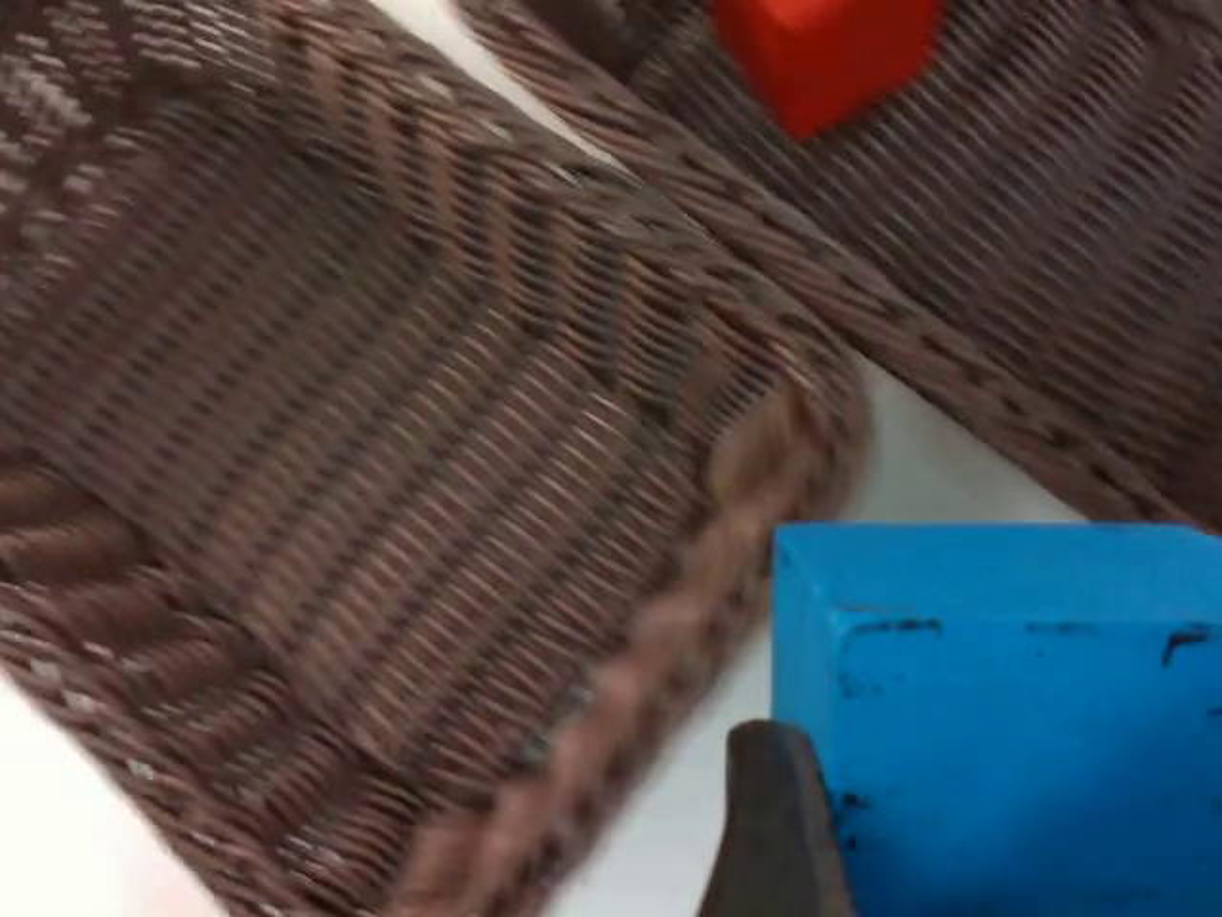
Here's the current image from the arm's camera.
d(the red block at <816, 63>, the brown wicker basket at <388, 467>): 6.4 in.
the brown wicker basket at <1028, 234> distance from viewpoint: 13.2 in.
